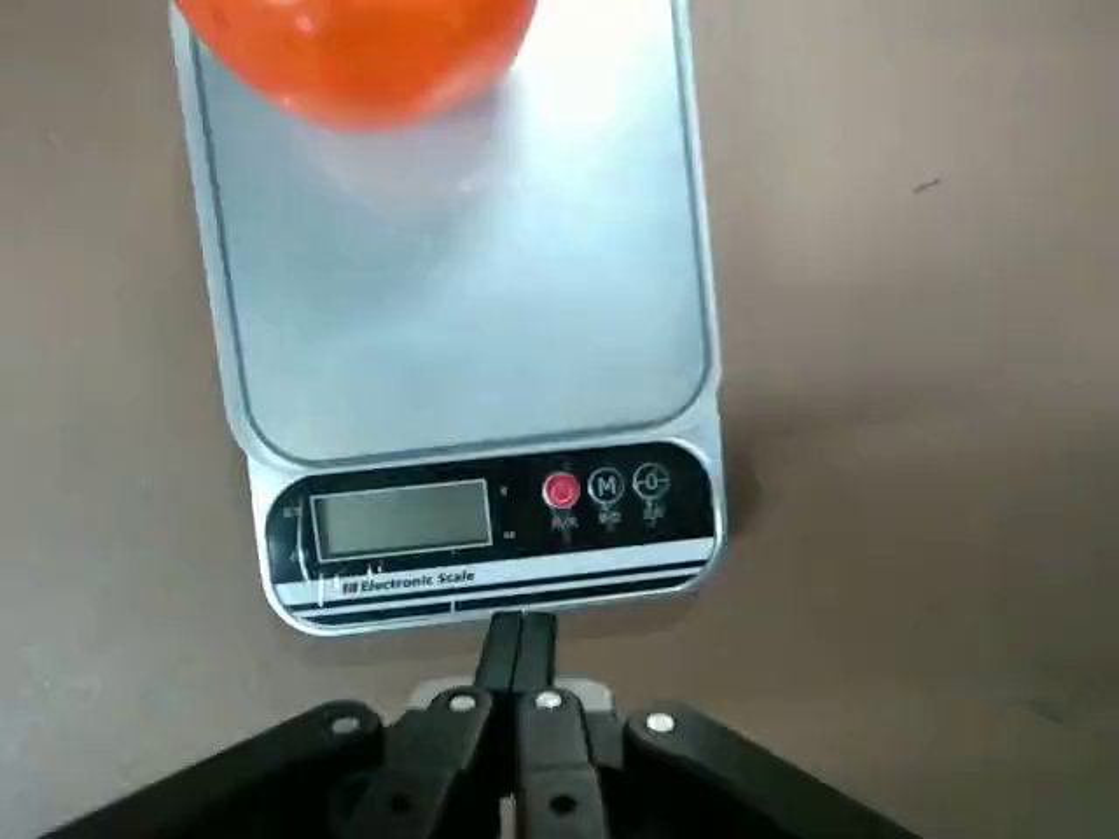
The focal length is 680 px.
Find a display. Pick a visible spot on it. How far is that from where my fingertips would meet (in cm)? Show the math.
Where the fingertips would meet: at (526, 649), depth ≈ 15.6 cm
Display: at (401, 521), depth ≈ 21.3 cm
Forward = object depth - fingertip depth = 21.3 - 15.6 = 5.7 cm
Right of the fingertips ≈ -4.2 cm
Down from the fingertips ≈ -2.2 cm
Total distance = √(forward² + right² + down²) = √(5.7² + (-4.2)² + (-2.2)²) = 7.4 cm
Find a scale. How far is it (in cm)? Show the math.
Location: (458, 350)
Opposite edges: (213, 322), (711, 277)
Size in the image = √((711 - 213)² + (322 - 277)²) = 500 px
Real size ≈ 14.3 cm
Distance = focal length × real size / size in the image = 680 × 14.3 / 500 = 19.4 cm
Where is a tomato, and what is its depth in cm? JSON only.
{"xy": [376, 37], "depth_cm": 13.5}
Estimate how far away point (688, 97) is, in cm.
19.7
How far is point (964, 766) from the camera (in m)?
0.256
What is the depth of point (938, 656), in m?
0.253
